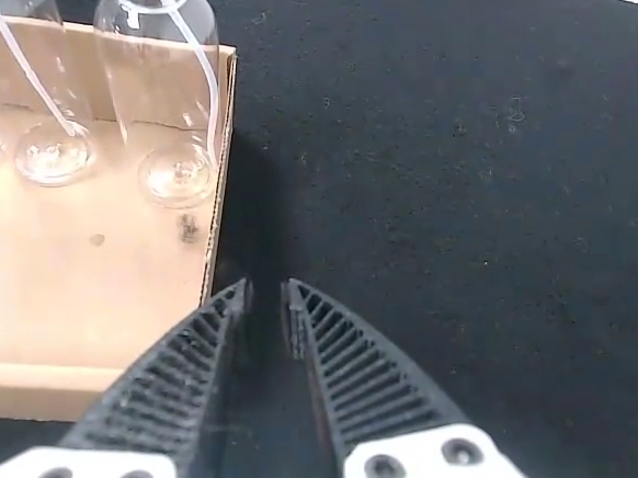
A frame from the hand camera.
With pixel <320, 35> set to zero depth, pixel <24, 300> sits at -0.12 m.
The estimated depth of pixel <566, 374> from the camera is 0.25 m.
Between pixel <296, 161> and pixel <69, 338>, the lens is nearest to pixel <69, 338>.
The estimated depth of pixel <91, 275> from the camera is 0.24 m.
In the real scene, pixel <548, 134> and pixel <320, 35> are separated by 0.17 m, point to point.
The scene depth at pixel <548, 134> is 0.34 m.
